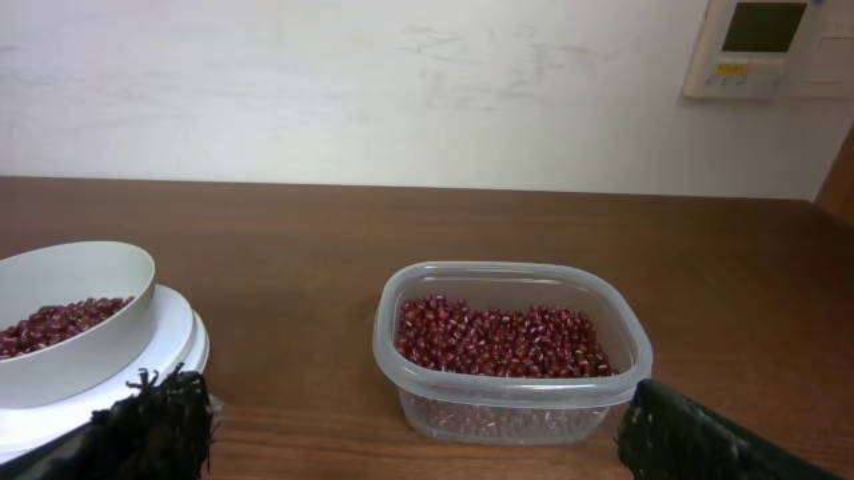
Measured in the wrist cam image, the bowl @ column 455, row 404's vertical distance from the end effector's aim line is 112 millimetres down.
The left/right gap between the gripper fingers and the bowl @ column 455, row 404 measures 17 millimetres to the right.
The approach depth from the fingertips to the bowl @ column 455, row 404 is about 109 millimetres.
